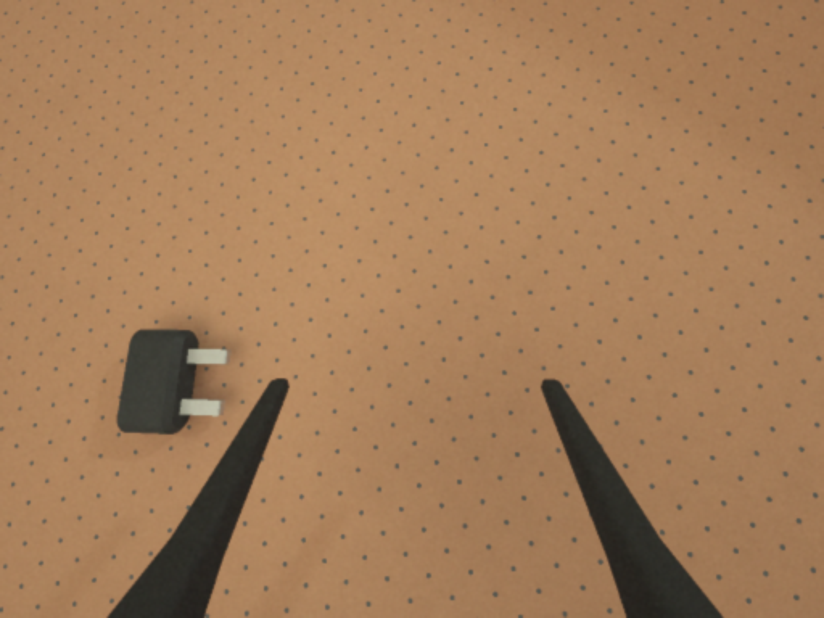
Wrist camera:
Is the charger @ <164, 382> less than 63 mm away from the gripper tips or not? (yes/no)
No.
In which lateral direction, left or right, does point <211, 161> sit relative to the gripper?
left
gap between jaw tips and point <482, 119>? Answer in mm. Digits only.
142
Relative to my gripper, is point <794, 470> on the left or the right?
right
